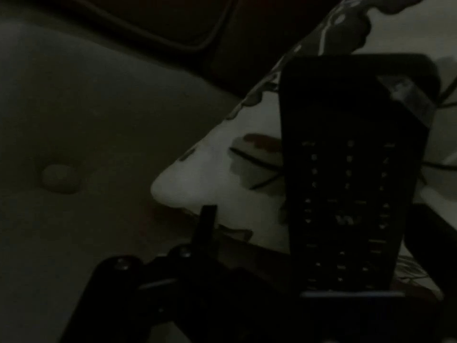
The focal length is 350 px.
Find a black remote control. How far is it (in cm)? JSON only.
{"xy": [358, 98], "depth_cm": 12.4}
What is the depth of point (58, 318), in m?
0.156
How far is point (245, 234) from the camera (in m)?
0.204
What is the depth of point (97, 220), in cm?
19.9
